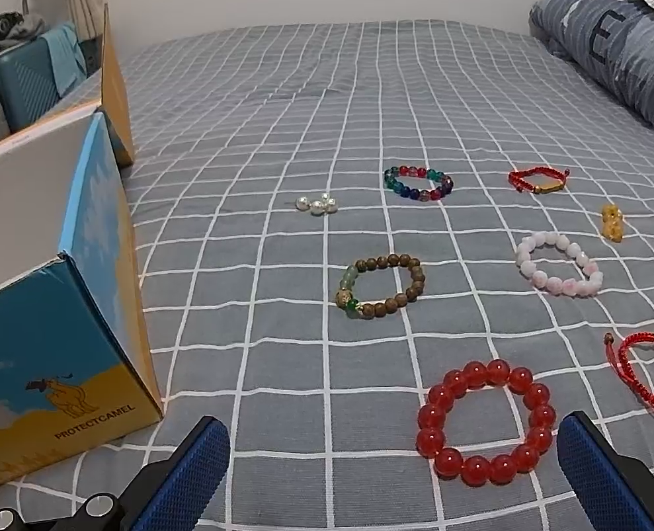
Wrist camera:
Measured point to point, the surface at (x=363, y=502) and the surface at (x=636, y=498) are 128 mm apart.
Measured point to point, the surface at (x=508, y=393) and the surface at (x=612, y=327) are 102 mm apart.
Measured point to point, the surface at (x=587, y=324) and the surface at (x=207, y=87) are 845 mm apart.
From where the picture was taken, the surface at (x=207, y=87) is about 807 mm away.
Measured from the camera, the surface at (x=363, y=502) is 157 mm away.
